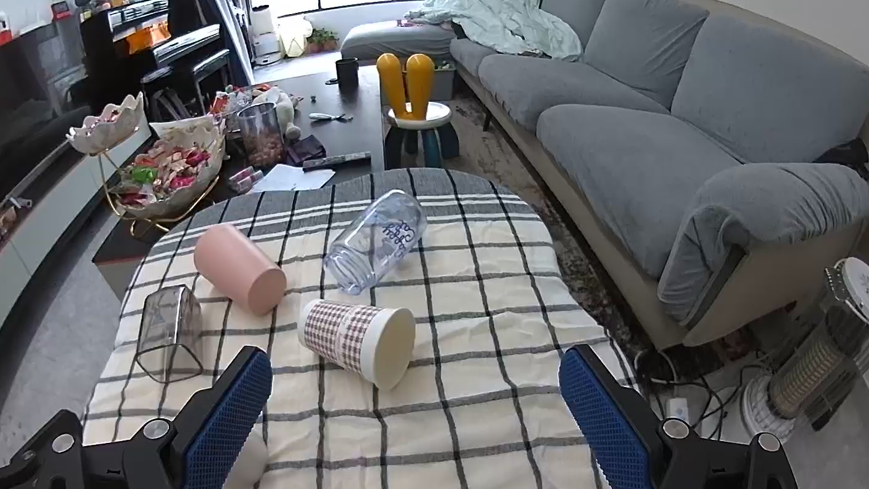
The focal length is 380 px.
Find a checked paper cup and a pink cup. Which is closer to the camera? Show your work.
Checked paper cup: pixel (366, 339), depth: about 29.2 cm
Pink cup: pixel (230, 262), depth: about 37.7 cm
Compare the depths: 29.2 < 37.7
Closer: checked paper cup
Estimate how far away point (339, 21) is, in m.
4.045
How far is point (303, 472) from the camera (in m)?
0.260
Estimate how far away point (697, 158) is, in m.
0.795
